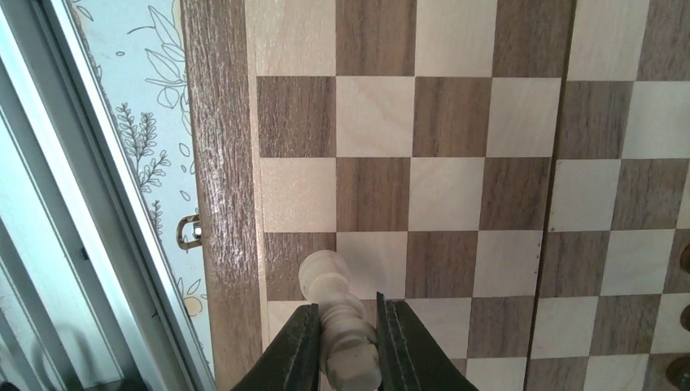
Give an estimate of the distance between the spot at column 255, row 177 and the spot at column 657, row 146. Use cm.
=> 16.5 cm
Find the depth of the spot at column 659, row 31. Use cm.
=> 13.3 cm
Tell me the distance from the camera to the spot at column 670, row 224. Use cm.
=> 15.0 cm
